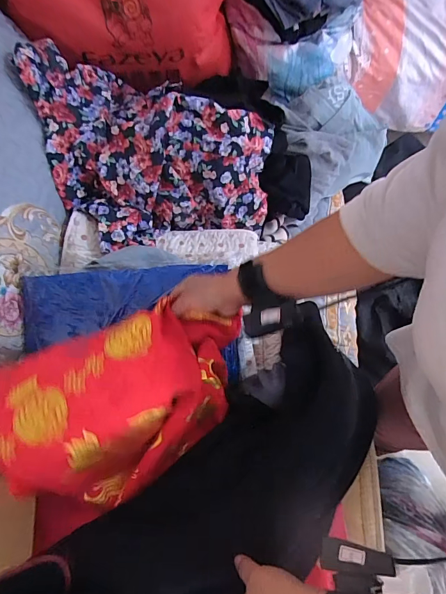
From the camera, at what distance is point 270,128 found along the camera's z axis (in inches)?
27.86

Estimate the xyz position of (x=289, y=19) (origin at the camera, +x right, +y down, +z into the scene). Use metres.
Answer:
(0.139, -0.581, 0.796)

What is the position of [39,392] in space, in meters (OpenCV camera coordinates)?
(-0.227, 0.119, 0.441)

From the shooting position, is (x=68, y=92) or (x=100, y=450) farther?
(x=68, y=92)

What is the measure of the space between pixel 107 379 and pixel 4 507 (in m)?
0.213

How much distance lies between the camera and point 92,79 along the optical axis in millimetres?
677

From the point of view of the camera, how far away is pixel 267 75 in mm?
834

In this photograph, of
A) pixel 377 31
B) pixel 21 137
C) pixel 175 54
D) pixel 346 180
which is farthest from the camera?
pixel 377 31

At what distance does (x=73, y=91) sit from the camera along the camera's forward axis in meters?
0.641

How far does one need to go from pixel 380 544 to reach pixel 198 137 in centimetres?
74.4

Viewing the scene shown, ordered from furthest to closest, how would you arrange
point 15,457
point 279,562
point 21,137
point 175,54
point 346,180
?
1. point 346,180
2. point 175,54
3. point 21,137
4. point 279,562
5. point 15,457

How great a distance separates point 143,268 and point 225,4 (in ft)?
1.897

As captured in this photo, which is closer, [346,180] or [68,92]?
[68,92]

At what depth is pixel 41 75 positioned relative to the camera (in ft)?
2.012

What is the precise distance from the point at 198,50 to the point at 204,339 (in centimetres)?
60.6

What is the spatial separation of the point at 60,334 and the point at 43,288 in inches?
3.01

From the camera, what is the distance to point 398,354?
556mm

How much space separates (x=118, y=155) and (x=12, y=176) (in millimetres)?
179

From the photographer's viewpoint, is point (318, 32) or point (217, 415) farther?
point (318, 32)

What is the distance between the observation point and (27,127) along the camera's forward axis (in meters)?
0.605

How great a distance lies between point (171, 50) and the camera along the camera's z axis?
0.754 meters

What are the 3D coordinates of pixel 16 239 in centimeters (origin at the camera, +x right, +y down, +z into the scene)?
(-32.6, -9.1, 57.2)

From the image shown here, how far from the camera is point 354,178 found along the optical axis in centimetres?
92.9
